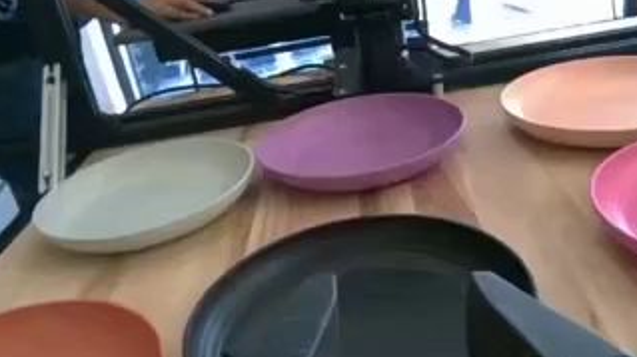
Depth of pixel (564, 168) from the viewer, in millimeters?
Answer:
520mm
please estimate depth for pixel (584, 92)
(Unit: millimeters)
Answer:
661mm
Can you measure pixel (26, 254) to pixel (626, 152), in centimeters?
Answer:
49.3cm
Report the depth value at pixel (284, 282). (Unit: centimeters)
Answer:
42.5cm
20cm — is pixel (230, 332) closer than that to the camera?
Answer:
no
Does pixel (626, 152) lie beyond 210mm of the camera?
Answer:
yes
